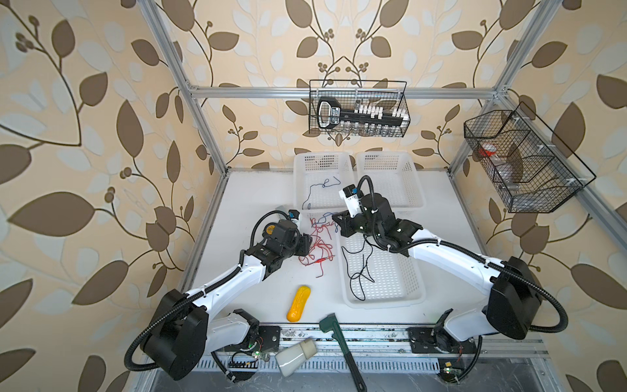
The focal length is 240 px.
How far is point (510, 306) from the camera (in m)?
0.41
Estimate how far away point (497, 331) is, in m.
0.47
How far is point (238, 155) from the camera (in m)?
1.20
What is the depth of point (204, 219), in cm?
110.2
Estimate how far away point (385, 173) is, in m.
1.21
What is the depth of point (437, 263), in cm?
51.5
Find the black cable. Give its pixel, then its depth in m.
(365, 298), 0.822 m
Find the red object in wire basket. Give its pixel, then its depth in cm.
(490, 149), 81.6 cm
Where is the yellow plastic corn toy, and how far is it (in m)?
(301, 297), 0.803 m
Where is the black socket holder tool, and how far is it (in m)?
(329, 113), 0.851 m
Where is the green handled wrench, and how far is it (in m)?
(330, 323), 0.775 m
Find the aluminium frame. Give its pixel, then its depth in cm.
(277, 338), 74.9 cm
